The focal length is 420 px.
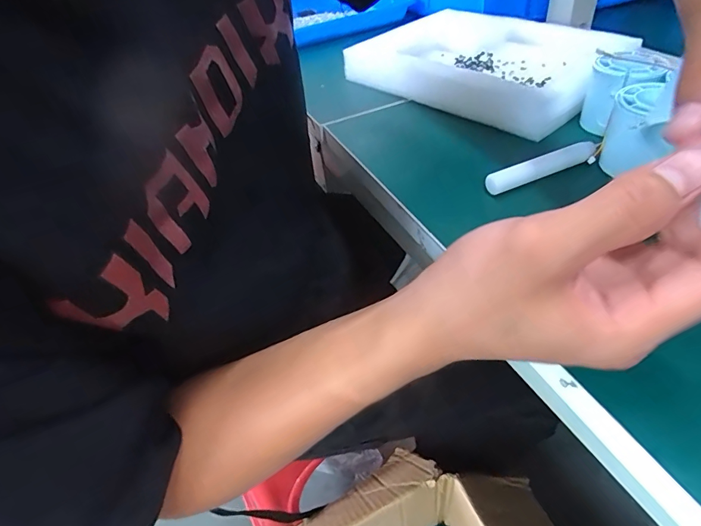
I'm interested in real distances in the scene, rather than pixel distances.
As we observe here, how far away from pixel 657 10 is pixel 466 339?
1.768 ft

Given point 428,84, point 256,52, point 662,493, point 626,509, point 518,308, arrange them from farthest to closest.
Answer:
point 626,509, point 428,84, point 256,52, point 662,493, point 518,308

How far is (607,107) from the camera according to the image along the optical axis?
0.34 m

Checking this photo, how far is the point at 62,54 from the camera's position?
0.15 metres

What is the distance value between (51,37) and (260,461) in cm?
19.9

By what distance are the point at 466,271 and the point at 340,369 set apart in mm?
80

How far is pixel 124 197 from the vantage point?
17.5 cm

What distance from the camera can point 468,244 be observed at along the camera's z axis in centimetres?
16.3

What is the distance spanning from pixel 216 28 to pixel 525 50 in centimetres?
36.3

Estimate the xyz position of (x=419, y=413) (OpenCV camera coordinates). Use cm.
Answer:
(7.1, 15.2, 41.7)

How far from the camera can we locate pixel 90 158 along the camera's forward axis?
162mm

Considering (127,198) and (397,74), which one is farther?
(397,74)

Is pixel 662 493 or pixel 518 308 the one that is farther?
pixel 662 493

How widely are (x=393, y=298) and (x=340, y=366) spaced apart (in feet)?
0.14

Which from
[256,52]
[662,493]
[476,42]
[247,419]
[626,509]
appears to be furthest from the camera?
[626,509]

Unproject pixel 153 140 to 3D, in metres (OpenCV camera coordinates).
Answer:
(-0.084, -0.053, 0.189)

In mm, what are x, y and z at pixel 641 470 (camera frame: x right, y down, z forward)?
(129, 92, 176)

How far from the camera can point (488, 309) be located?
0.16 metres

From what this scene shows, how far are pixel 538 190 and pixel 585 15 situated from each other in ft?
1.18

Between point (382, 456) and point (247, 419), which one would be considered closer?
point (247, 419)

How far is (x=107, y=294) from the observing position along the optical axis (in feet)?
0.55

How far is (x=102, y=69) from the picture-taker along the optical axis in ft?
0.54

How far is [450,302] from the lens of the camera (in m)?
0.17
